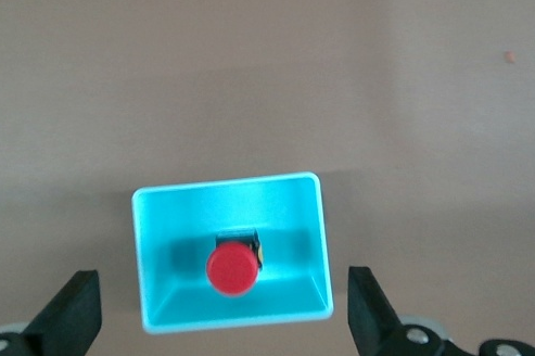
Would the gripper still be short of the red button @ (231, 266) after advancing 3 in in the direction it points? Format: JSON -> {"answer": true}
